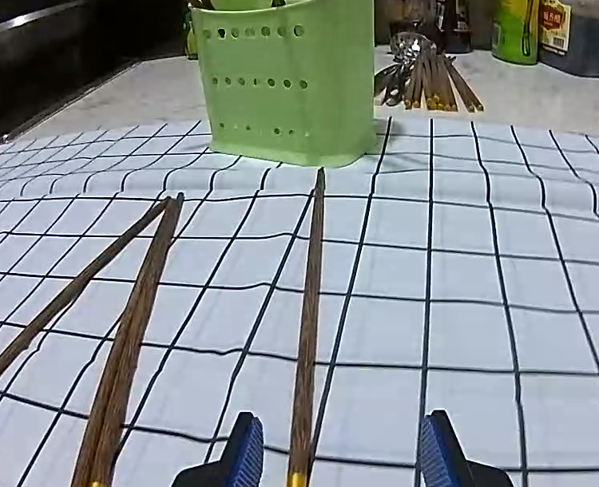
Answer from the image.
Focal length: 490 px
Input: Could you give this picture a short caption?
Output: Brown chopsticks lie on a checked cloth in front of a green container.
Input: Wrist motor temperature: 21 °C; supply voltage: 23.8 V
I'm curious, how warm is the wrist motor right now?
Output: The wrist motor is at 21 °C.
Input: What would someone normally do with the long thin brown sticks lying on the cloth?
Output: Pick up food to eat
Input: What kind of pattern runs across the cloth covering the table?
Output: Black grid lines on white
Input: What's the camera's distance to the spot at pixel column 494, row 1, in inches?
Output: 27.5 inches.
